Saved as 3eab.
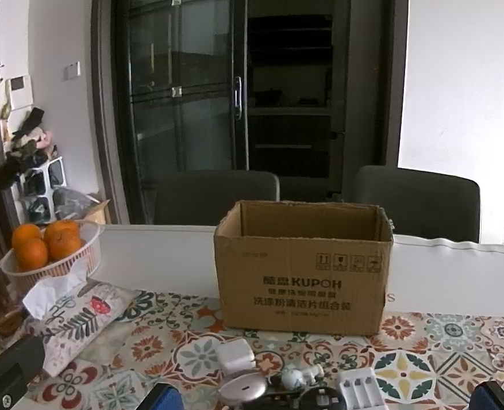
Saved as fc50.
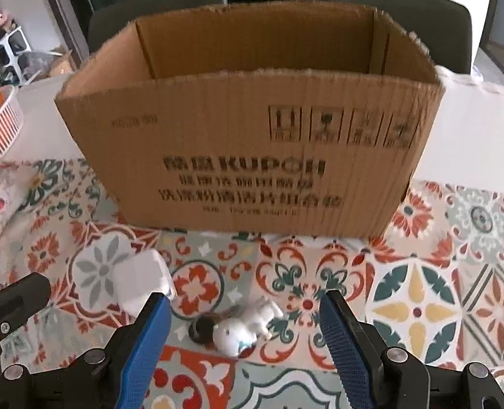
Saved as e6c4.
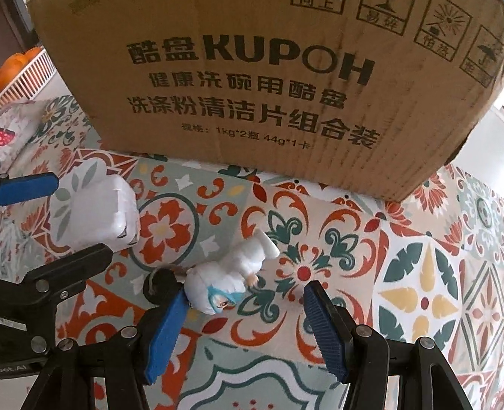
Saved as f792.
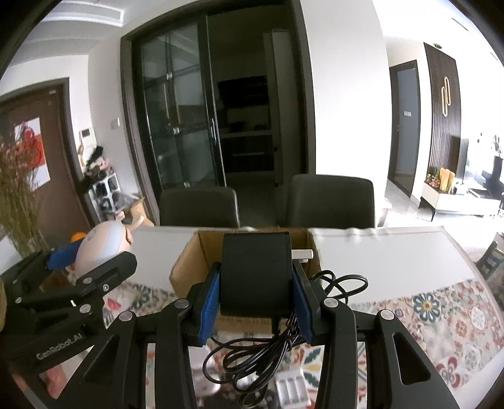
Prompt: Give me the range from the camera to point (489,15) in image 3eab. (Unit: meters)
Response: 1.162 meters

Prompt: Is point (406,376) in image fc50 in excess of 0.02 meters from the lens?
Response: yes

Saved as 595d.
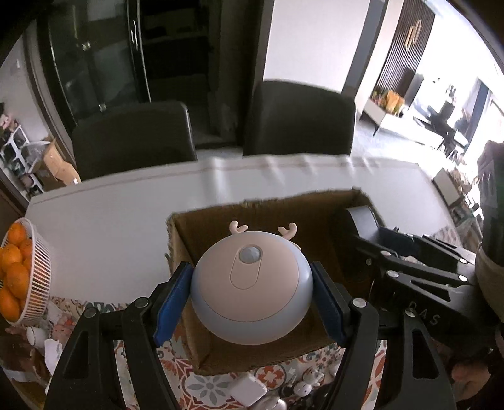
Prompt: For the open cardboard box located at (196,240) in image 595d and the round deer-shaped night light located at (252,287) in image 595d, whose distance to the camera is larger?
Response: the open cardboard box

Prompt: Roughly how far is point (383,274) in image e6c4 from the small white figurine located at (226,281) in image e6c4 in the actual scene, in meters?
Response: 0.098 meters

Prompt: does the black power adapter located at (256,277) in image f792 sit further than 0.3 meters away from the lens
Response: no

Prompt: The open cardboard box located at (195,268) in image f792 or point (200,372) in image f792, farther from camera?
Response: the open cardboard box located at (195,268) in image f792

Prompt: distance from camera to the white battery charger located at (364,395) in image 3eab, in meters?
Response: 0.356 meters

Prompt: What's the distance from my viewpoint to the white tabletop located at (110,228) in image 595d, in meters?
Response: 0.317 meters

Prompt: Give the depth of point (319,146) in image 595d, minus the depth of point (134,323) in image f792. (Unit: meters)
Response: 0.555 meters

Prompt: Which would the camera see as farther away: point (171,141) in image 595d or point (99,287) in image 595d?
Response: point (171,141) in image 595d

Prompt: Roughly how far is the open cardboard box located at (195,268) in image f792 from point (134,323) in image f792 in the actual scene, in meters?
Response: 0.331 meters

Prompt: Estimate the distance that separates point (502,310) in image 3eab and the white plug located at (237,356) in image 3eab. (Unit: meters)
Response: 0.457 meters

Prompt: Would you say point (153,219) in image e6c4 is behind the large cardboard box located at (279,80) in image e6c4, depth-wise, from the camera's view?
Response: yes

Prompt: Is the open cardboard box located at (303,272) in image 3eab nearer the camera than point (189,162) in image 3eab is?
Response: yes

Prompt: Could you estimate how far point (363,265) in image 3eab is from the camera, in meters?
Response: 0.416 meters

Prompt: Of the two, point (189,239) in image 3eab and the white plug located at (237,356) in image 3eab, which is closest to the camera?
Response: the white plug located at (237,356) in image 3eab

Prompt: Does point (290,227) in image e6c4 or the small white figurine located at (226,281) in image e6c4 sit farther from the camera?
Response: point (290,227) in image e6c4

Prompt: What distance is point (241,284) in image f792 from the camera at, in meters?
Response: 0.102 meters

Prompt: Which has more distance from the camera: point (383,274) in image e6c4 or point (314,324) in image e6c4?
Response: point (383,274) in image e6c4

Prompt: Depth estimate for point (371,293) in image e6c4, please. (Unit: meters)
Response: 0.120 meters

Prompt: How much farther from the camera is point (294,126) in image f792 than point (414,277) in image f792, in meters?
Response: 1.028 meters

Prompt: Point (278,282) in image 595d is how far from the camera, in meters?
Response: 0.090 meters

